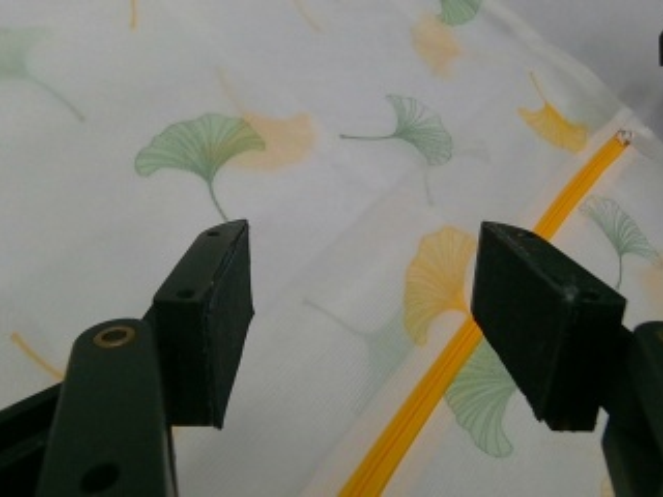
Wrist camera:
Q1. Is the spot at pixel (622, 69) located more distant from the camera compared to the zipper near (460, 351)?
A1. Yes

